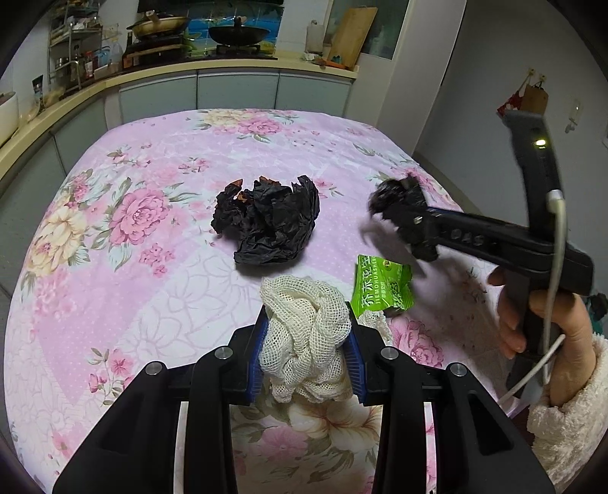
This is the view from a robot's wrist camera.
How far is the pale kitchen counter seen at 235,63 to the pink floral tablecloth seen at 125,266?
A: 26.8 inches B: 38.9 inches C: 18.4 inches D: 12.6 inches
B
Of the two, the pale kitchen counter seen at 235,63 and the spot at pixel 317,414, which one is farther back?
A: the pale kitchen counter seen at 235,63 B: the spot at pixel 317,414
A
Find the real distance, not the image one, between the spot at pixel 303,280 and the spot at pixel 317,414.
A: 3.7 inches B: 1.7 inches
A
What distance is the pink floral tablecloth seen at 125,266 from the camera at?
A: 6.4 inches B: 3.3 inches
A
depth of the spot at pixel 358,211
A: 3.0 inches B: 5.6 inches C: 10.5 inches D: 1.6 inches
C
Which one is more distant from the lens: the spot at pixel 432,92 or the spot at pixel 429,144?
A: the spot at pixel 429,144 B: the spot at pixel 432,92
A
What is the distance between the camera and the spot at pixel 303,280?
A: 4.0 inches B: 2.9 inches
A
